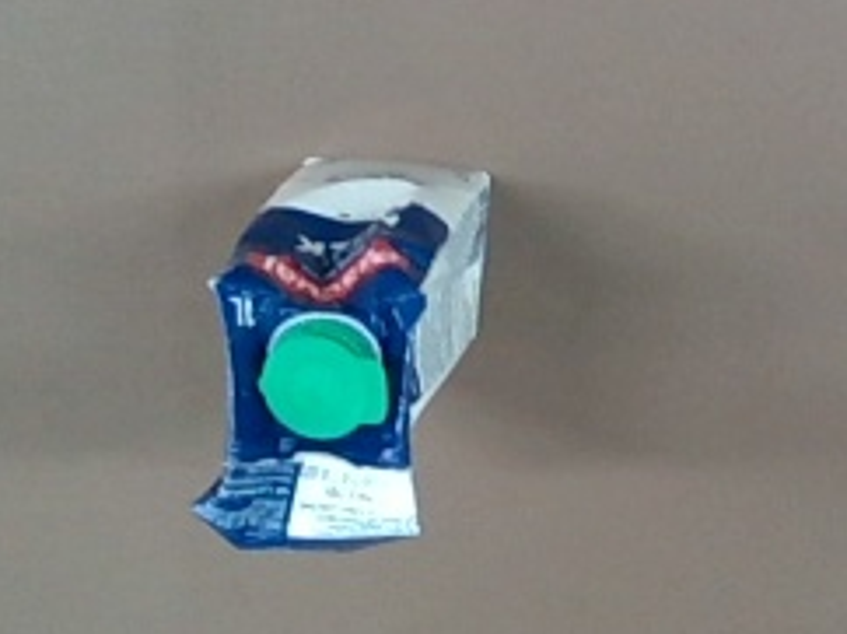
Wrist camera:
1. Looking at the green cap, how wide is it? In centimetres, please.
~3.4 cm
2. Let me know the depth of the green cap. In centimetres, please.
~36.6 cm
